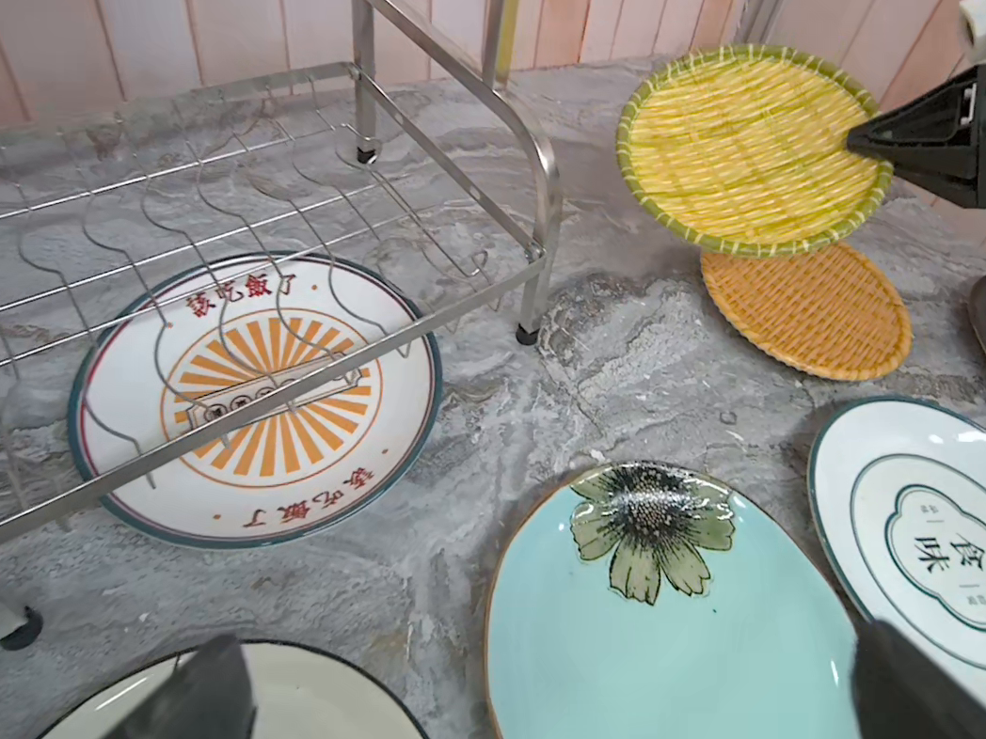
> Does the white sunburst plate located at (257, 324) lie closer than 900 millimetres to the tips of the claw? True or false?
true
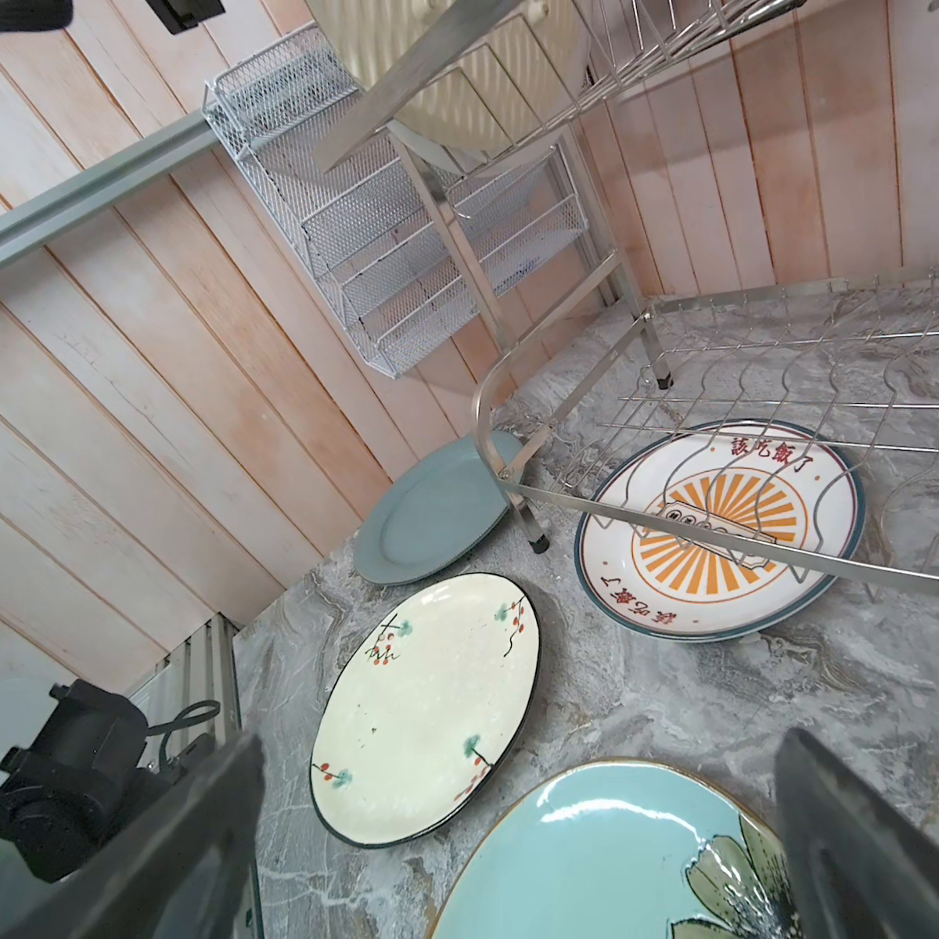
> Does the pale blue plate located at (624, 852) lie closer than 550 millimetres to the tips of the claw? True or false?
true
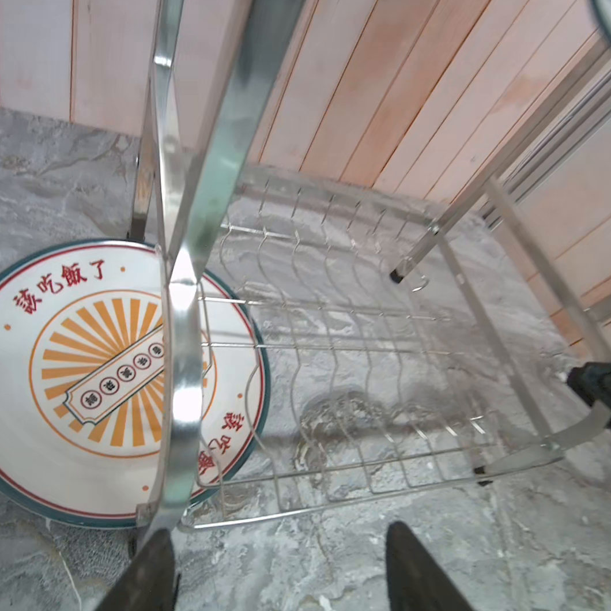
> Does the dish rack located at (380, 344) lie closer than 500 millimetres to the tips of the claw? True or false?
true
